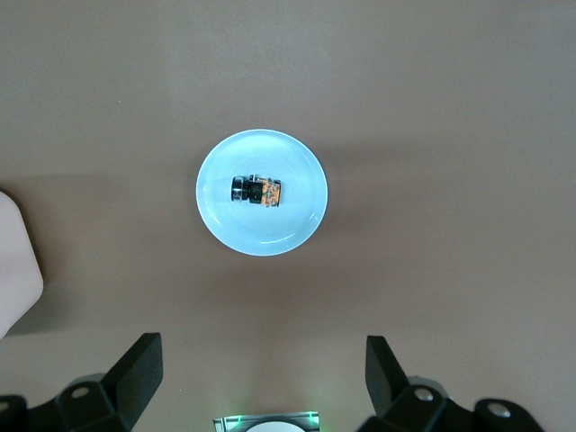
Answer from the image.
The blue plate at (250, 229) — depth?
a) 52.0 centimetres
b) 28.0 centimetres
a

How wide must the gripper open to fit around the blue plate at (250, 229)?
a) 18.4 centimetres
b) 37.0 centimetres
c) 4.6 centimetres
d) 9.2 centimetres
a

